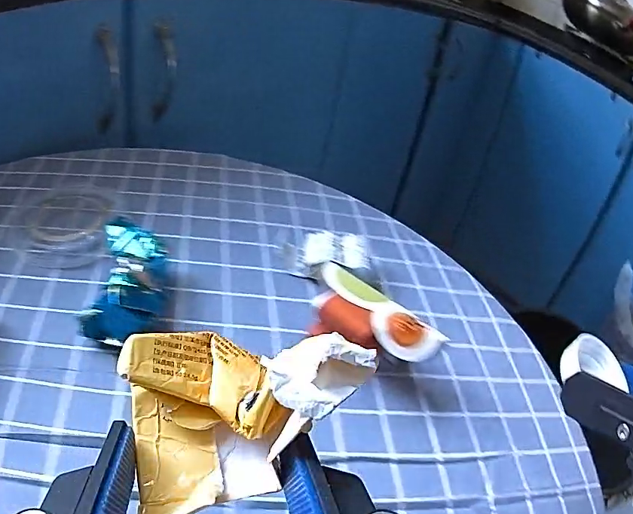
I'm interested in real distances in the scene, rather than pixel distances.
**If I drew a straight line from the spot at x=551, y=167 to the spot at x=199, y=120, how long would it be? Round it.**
I'd say 41 inches.

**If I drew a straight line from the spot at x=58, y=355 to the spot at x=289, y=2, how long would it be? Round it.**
I'd say 20 inches.

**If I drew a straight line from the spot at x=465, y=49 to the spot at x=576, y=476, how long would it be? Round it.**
I'd say 40 inches.

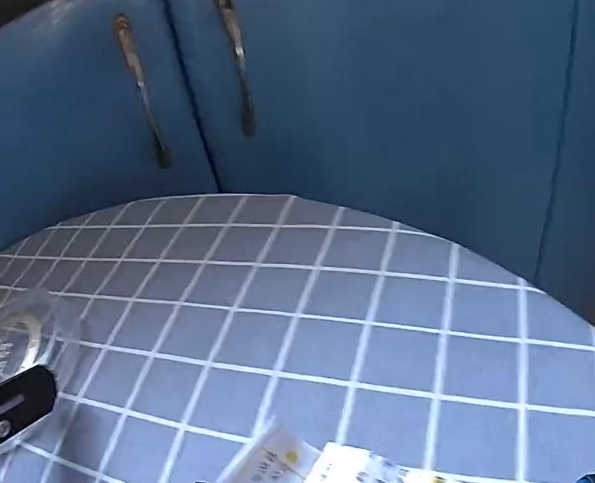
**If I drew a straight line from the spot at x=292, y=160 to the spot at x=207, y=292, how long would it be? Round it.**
I'd say 8 inches.

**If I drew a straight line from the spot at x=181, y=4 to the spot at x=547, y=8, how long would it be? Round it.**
I'd say 13 inches.

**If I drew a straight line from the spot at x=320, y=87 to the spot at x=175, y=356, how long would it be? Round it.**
I'd say 9 inches.

